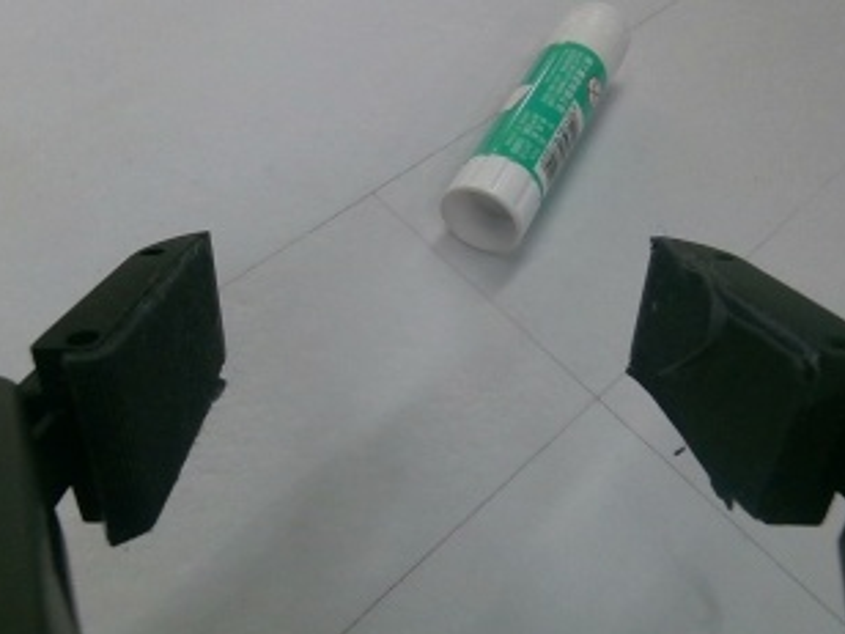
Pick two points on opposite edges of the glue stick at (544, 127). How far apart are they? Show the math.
Real size ≈ 2.2 cm
Endpoints: (506, 105), (572, 144)
Size in pixels = √((572 - 506)² + (144 - 105)²) = 77 px
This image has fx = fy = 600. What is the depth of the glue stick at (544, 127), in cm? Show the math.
Distance from the camera = focal length × real size / size in pixels = 600 × 2.2 / 77 = 17.1 cm
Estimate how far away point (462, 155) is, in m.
0.198
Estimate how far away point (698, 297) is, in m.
0.090
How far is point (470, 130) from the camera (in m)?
0.203
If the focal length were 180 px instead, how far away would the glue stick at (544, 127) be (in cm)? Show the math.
Distance from the camera = focal length × real size / size in pixels = 180 × 2.2 / 77 = 5.1 cm
